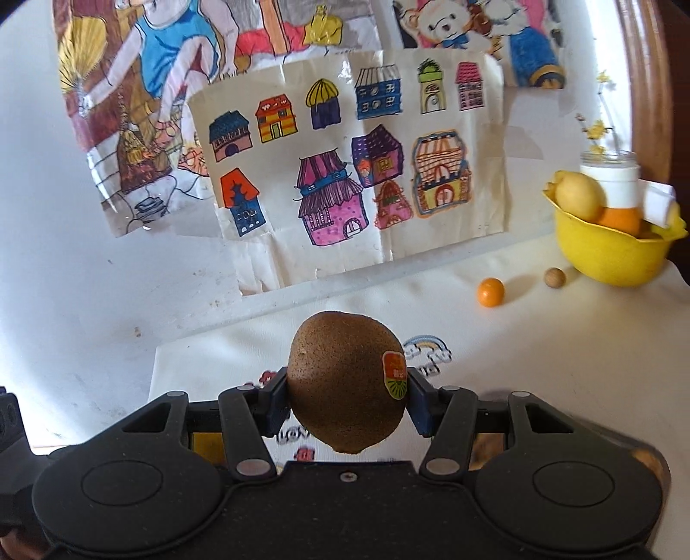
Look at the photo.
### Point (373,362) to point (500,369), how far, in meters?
About 0.221 meters.

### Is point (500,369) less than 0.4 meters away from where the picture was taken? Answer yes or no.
Yes.

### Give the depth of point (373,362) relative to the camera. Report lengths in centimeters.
About 11.6 centimeters.

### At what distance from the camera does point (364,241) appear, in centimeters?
About 39.9 centimeters.

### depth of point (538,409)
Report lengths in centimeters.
About 7.5 centimeters.

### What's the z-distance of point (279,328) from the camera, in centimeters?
About 40.7 centimeters.

